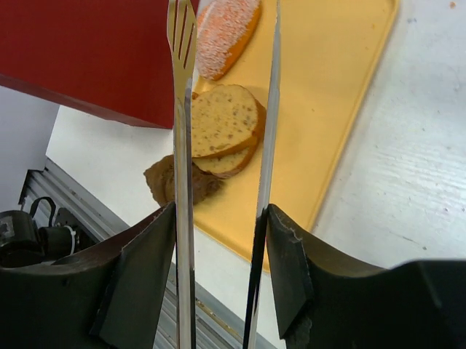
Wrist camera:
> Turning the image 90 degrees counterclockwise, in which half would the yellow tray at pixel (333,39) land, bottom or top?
Top.
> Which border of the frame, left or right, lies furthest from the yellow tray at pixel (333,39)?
Left.
